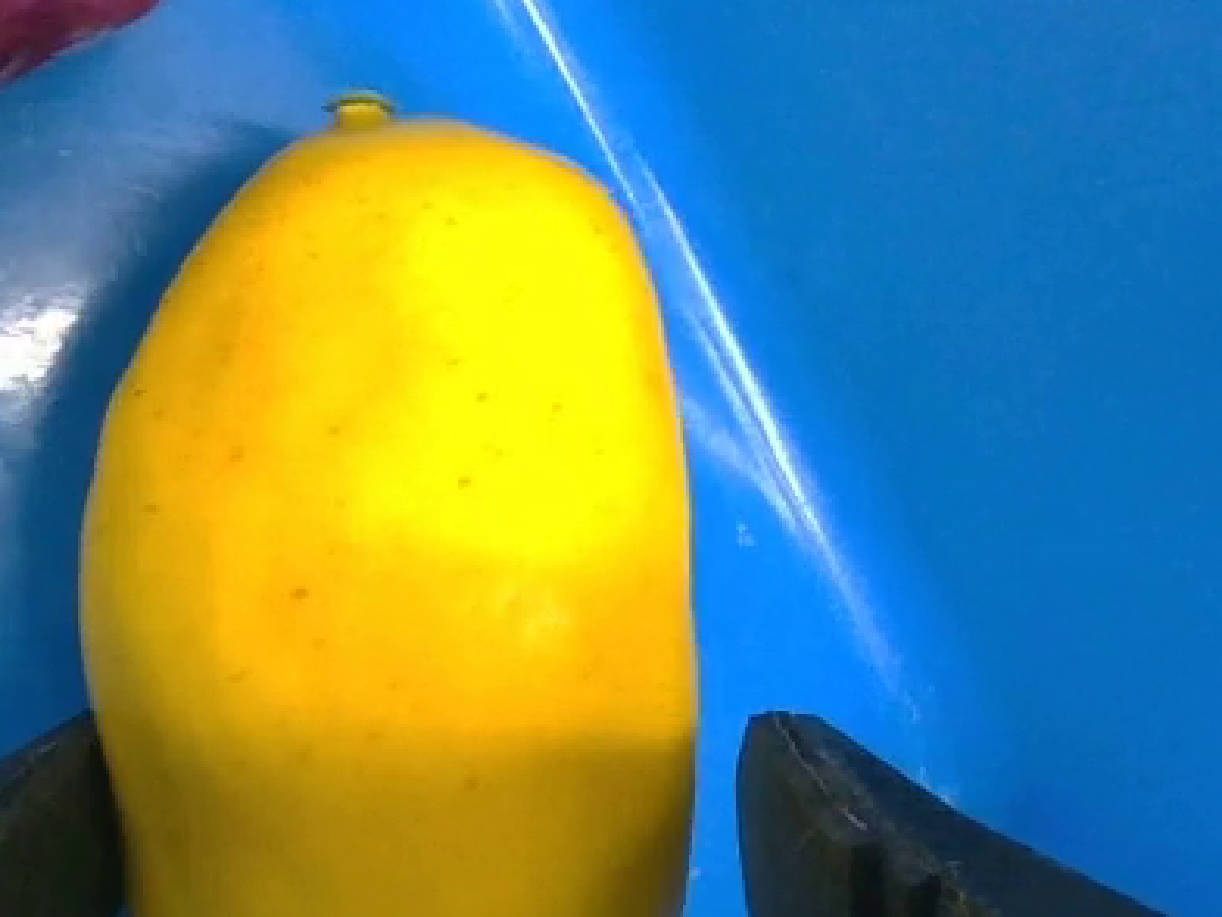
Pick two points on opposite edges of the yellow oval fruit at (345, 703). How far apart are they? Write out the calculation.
Physical span: about 5.5 cm
Opposite edges: (98, 714), (693, 689)
Span in the image = sqrt((693 - 98)^2 + (714 - 689)^2) = 596 px
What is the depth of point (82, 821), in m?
0.130
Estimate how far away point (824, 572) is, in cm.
19.9
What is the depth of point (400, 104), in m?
0.161
